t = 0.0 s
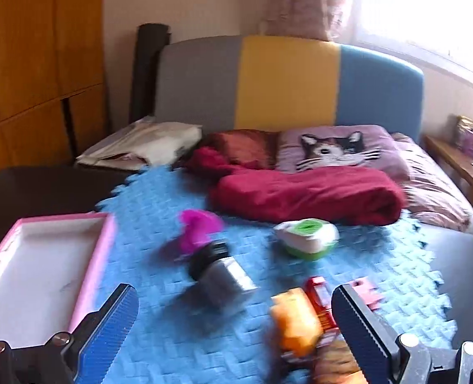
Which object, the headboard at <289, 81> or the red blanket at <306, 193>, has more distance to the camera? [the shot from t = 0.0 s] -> The headboard lies farther out.
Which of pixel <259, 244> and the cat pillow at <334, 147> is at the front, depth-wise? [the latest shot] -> That would be pixel <259, 244>.
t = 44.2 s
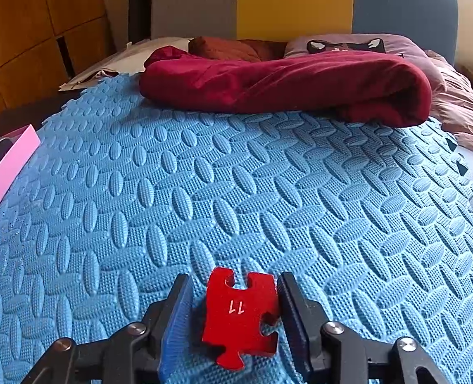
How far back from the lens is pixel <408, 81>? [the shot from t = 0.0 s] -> Estimated at 76.6 centimeters.
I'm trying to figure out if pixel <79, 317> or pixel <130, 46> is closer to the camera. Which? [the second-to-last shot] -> Pixel <79, 317> is nearer.
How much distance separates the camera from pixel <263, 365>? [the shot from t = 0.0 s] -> I'd estimate 19.0 centimeters.
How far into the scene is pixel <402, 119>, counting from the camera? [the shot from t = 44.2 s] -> About 20.4 centimeters from the camera.
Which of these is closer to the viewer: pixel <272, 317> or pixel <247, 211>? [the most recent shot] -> Pixel <272, 317> is closer.
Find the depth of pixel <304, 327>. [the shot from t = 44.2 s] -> About 7.3 centimeters from the camera.
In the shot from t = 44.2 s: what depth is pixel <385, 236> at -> Its depth is about 14.1 centimeters.
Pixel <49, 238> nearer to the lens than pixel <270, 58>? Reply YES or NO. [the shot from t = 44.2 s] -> YES
